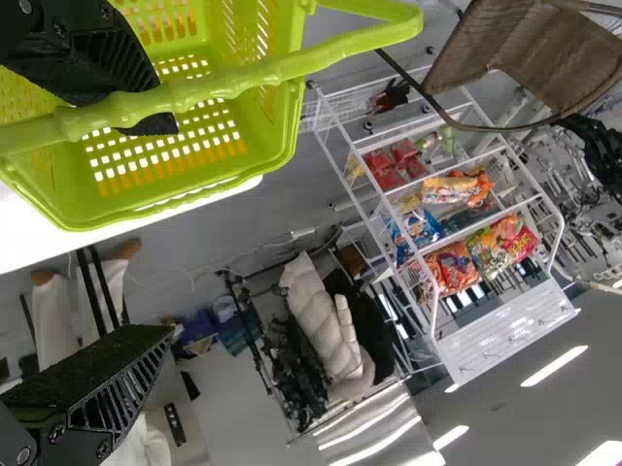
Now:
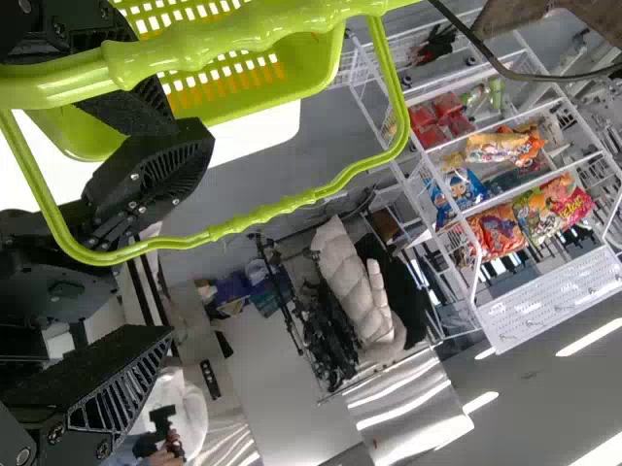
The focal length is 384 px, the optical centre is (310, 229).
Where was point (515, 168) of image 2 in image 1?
[467, 208]
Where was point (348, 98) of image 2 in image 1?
[312, 142]
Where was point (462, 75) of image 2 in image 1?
[416, 123]
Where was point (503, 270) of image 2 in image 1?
[469, 302]
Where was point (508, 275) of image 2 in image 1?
[472, 307]
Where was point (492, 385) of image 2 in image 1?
[462, 419]
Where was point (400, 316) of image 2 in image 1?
[369, 350]
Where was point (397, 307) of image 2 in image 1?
[365, 342]
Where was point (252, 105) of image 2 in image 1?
[217, 173]
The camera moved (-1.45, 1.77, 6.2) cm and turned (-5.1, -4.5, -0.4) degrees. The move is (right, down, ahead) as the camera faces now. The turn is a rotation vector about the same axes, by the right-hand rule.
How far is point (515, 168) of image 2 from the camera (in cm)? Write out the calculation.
Match in image 1: (467, 208)
Lens distortion: small
With the camera's turn undone = (467, 208) rotated by (5.1, 4.5, 0.4) degrees = (505, 173)
Disparity in x = 505 - 515 = -10 px
Pixels from centre = 505 - 310 = 195 px
Depth = (focal length * move right - pixels from centre * move ahead) / disparity = (384 * (-1.45) - 195 * 6.2) / (-10) = (-556.8 - 1209) / (-10) = -1765.8 / (-10) = 176.6 cm
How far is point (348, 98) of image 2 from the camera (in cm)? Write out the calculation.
Match in image 1: (312, 142)
Lens distortion: small
With the camera's turn undone = (312, 142) rotated by (5.1, 4.5, 0.4) degrees = (343, 105)
Disparity in y = 105 - 98 = 7 px, too small to triangulate
Depth: about 222.7 cm
